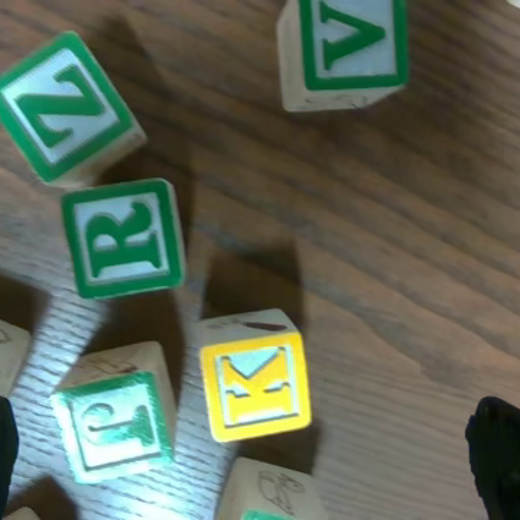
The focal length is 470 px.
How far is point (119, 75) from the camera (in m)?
0.15
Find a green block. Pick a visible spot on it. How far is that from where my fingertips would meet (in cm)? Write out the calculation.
Where the fingertips would meet: at (234, 426), depth ≈ 9.5 cm
Green block: at (122, 218), depth ≈ 12.7 cm
Forward = object depth − fingertip depth = 12.7 − 9.5 = 3.2 cm
Right of the fingertips ≈ -3.1 cm
Down from the fingertips ≈ -4.5 cm
Distance = √(forward² + right² + down²) = √(3.2² + (-3.1)² + (-4.5)²) = 6.3 cm
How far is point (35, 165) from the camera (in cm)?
12.3
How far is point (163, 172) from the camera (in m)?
0.16
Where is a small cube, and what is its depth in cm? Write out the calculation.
Position in the image: (253, 358)
Edges: (203, 382), (305, 367)
Span in pixels = √((305 − 203)² + (382 − 367)²) = 103 px
Actual span ≈ 3.0 cm
Distance = focal length × actual span / span in pixels = 470 × 3.0 / 103 = 13.7 cm
